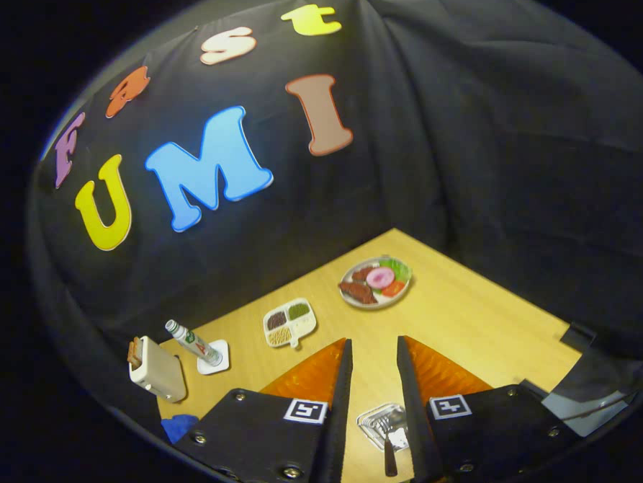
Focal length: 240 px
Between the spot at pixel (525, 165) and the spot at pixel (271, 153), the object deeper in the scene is the spot at pixel (271, 153).
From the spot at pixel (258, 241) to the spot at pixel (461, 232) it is 75 centimeters.
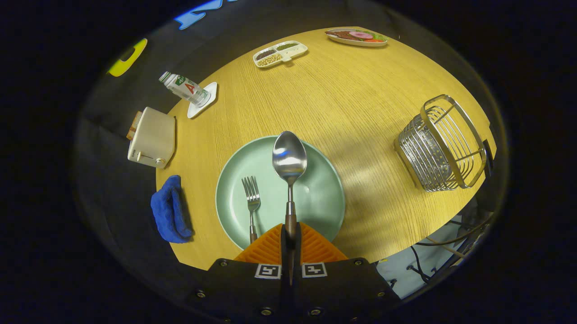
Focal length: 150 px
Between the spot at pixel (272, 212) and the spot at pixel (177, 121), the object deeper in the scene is the spot at pixel (177, 121).
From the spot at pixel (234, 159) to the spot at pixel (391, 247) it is 28 centimeters.
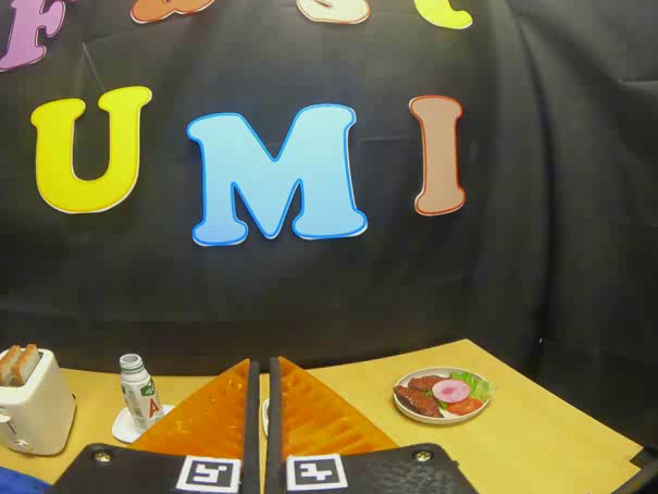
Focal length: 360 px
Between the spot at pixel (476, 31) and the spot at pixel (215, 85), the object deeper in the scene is the spot at pixel (476, 31).
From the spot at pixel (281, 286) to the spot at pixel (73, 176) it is 55 centimeters.
